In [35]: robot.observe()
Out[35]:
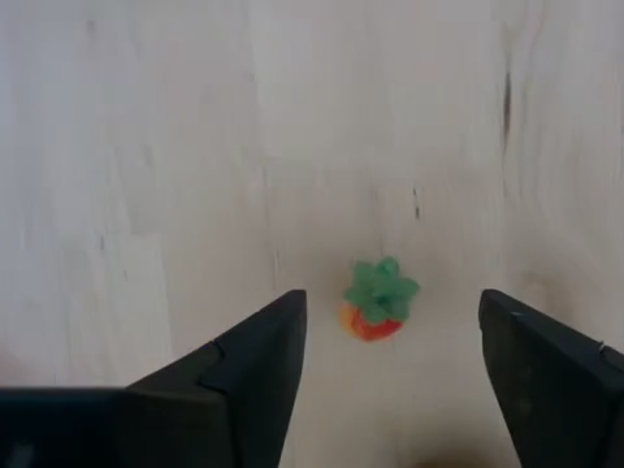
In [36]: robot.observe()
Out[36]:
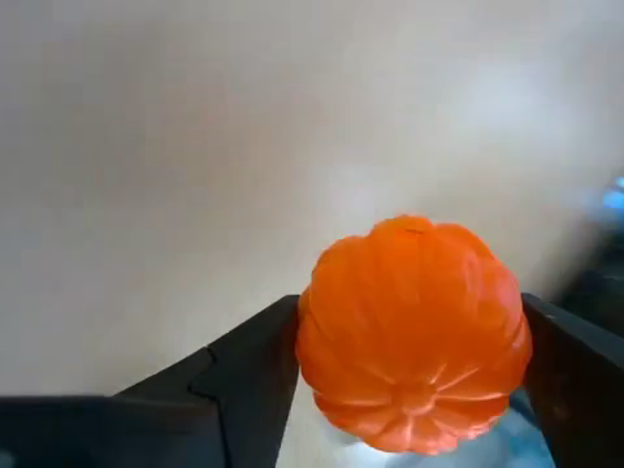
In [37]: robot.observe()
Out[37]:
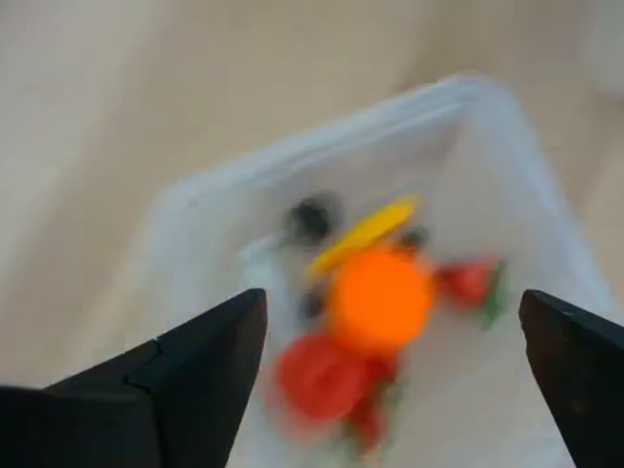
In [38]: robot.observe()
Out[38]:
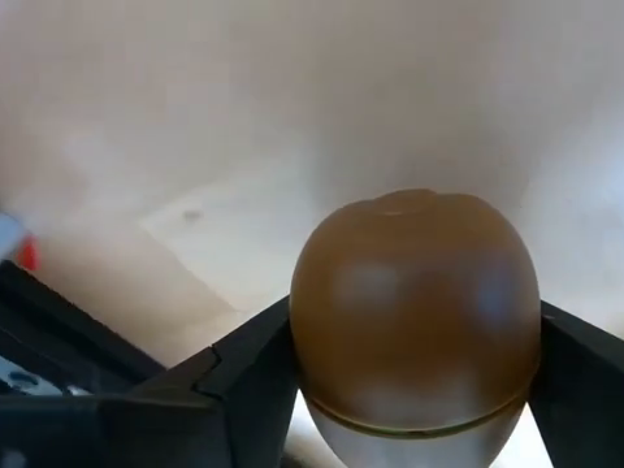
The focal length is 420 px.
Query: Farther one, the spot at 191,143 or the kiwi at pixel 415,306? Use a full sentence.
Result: Of the spot at 191,143 and the kiwi at pixel 415,306, the one with the larger depth is the spot at 191,143.
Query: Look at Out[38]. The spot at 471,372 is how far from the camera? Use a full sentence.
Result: The image puts the spot at 471,372 at a depth of 7.3 cm.
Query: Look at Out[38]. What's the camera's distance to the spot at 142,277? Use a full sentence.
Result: From the lens, the spot at 142,277 is about 13.8 cm away.
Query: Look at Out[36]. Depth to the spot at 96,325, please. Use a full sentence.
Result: The camera is separated from the spot at 96,325 by 11.6 cm.
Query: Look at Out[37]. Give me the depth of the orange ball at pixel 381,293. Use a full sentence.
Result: The distance between the lens and the orange ball at pixel 381,293 is 19.2 cm.
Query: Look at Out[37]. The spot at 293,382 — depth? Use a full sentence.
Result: From where the picture was taken, the spot at 293,382 is about 18.6 cm away.
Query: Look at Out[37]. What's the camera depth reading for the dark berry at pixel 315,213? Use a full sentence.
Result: As far as I can tell, the dark berry at pixel 315,213 is 22.1 cm from the camera.
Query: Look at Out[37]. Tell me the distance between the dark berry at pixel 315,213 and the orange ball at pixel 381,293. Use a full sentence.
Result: The real-world distance between the dark berry at pixel 315,213 and the orange ball at pixel 381,293 is approximately 5.6 cm.
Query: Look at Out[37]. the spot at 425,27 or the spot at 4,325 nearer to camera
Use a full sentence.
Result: Comparing the spot at 425,27 and the spot at 4,325, the smaller distance from the camera belongs to the spot at 4,325.
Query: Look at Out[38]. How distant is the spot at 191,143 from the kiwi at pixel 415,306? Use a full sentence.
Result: Between the kiwi at pixel 415,306 and the spot at 191,143, the distance is 6.3 cm.
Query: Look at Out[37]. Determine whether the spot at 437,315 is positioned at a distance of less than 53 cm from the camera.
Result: Yes
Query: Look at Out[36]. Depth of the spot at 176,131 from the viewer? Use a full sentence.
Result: Seen from the camera, the spot at 176,131 lies at a depth of 10.4 cm.
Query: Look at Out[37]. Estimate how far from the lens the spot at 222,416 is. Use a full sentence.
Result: Measured from the camera, the spot at 222,416 is 8.3 cm away.
